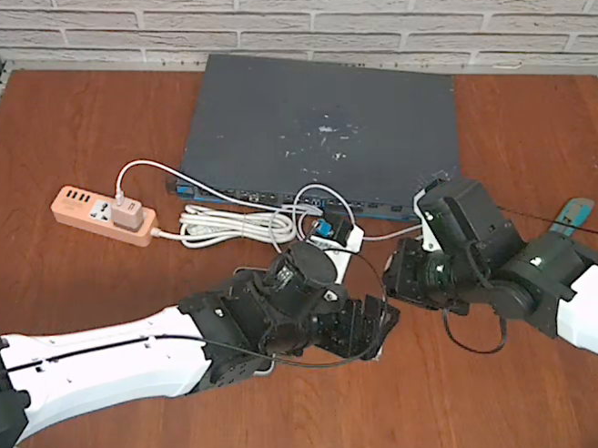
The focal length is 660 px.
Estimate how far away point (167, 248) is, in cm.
99.8
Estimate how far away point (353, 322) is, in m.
0.702
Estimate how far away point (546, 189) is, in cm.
107.1
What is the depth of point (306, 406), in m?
0.853
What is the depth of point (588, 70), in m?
1.263
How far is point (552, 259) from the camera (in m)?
0.579
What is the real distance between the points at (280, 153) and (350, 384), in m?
0.365
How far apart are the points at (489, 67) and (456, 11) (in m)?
0.167
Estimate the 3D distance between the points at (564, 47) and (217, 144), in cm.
68.4
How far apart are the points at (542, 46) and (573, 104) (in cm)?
12.3
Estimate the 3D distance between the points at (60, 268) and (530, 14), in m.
0.899
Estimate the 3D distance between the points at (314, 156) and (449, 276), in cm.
40.3
